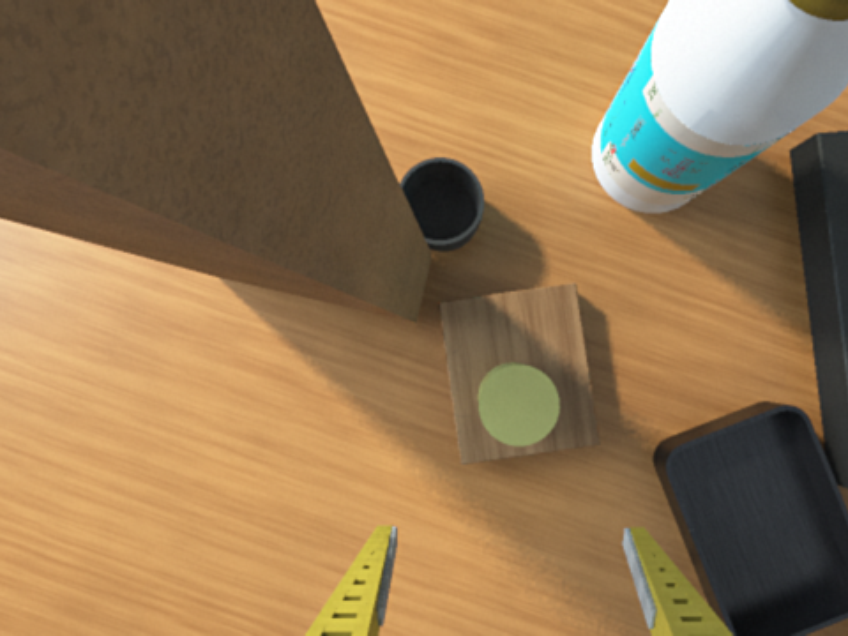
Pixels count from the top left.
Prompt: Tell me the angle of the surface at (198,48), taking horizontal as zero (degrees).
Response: 90

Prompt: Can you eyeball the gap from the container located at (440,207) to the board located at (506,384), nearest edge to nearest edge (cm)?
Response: 2.1

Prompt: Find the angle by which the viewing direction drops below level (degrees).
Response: 84

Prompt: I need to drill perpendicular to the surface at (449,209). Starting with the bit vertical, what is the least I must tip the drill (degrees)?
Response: 0

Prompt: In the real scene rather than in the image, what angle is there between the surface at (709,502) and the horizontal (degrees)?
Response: 0

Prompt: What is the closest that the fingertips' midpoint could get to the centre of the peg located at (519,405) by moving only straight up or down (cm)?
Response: 3.5

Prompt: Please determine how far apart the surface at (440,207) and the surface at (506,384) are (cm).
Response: 8.8

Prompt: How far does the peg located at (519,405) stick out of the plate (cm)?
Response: 3.0

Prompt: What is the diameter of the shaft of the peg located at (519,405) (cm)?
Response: 2.8

